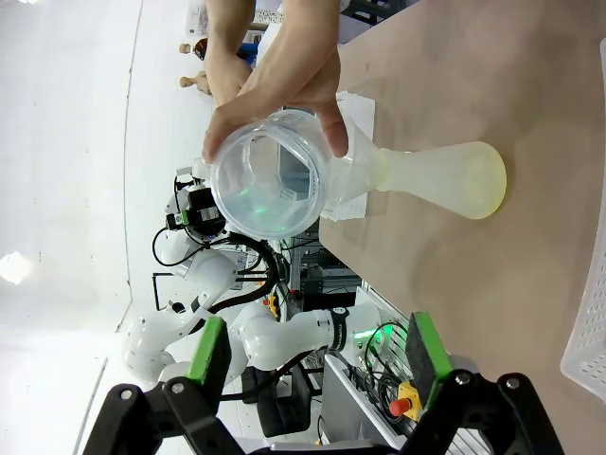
Q1. Please report the distance between the lens and the point at [488, 245]. Report lengths in centimeters. Answer in a sentence.
A1. Along the camera's viewing axis, the point at [488, 245] is 41.4 centimetres out.

Q2. Looking at this photo, what's the depth of the point at [517, 31] in centimeters? Answer in a sentence.
A2. In camera coordinates, the point at [517, 31] has a depth of 32.6 centimetres.

Q3. Quick one: the point at [207, 257] or the point at [199, 71], which is farther out from the camera? Answer in a sentence.
A3. Checking the point at [199, 71] against the point at [207, 257], the farther from the camera turns out to be the point at [199, 71].

Q4. Which has the larger depth value, the point at [522, 429] or the point at [86, 148]? Answer in a sentence.
A4. In terms of distance to the camera, between the point at [522, 429] and the point at [86, 148] the larger belongs to the point at [86, 148].

Q5. In this picture, how far from the camera is the point at [128, 66] in centimeters? Answer in a sentence.
A5. The point at [128, 66] lies at roughly 402.1 centimetres from the camera.

Q6. Q: distance between the point at [207, 257] and the point at [128, 66] in centimeters? Answer in a sentence.
A6. distance from the point at [207, 257] to the point at [128, 66] is roughly 468.8 centimetres

Q7. Measure the straight-line distance from the point at [86, 148] to the point at [199, 71]. Report lengths in centimeters. Answer in a sentence.
A7. The point at [86, 148] and the point at [199, 71] sit about 197.2 centimetres from each other.

